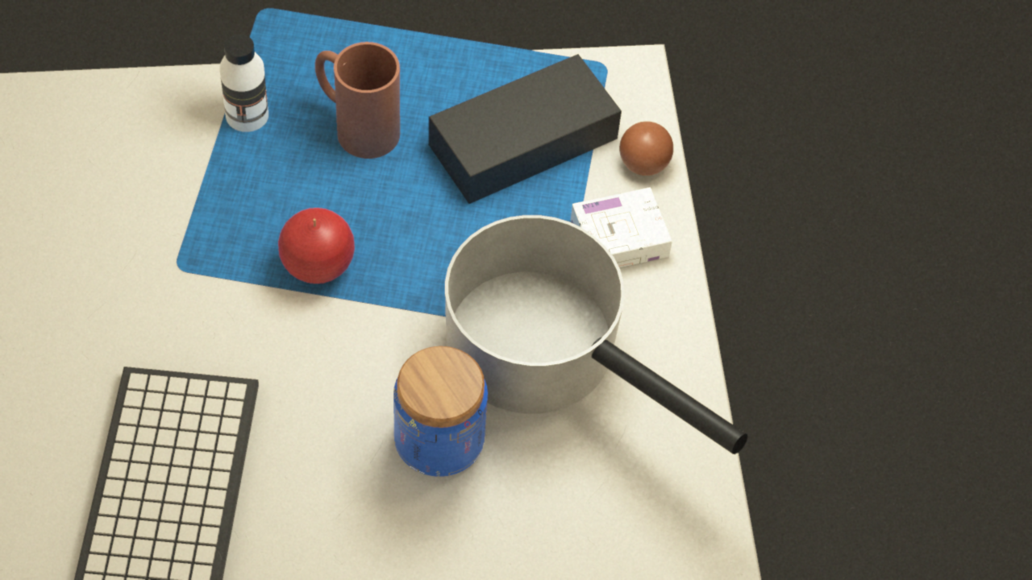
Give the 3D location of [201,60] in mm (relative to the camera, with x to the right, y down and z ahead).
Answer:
(-478, -349, 2834)

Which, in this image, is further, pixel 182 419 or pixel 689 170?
pixel 689 170

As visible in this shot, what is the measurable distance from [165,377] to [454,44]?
51.5 cm

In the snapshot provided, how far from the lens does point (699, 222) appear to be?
2712mm

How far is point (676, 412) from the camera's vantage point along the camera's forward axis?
1.687 metres

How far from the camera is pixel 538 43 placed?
2.884 m

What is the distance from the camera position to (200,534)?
169.5cm

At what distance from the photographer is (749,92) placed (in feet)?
9.350

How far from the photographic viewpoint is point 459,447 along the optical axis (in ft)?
5.617

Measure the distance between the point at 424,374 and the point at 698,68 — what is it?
51.22 inches

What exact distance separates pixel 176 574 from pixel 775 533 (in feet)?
3.305

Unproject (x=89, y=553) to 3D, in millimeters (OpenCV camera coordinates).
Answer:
(-385, 237, 1683)

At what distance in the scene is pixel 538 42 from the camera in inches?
113.56

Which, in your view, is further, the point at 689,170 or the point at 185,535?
the point at 689,170

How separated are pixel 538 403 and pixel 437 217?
25.2cm

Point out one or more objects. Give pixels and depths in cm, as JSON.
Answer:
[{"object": "box", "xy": [626, 225], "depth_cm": 188.9}, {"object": "jar", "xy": [439, 411], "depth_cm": 167.3}]

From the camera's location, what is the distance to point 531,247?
184.9 centimetres
